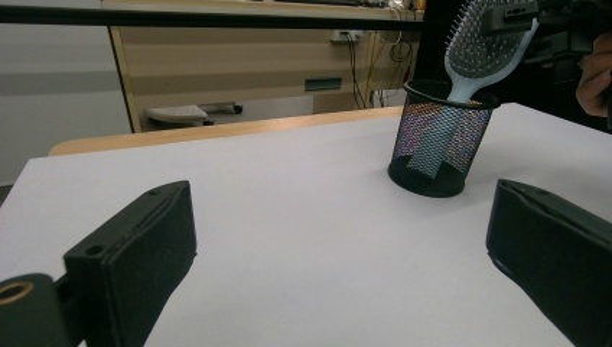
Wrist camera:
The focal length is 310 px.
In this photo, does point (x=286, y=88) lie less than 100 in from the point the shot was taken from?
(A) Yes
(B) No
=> A
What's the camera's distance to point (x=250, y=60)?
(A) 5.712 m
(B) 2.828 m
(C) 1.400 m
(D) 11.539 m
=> C
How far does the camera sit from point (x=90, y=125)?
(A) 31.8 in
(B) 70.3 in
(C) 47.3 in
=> C
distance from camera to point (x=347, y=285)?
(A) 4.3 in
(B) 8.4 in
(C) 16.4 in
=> B
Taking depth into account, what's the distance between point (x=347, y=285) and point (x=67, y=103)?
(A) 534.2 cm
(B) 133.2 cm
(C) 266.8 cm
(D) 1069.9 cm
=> B
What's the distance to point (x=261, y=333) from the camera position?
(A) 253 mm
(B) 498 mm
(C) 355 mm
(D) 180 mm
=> D
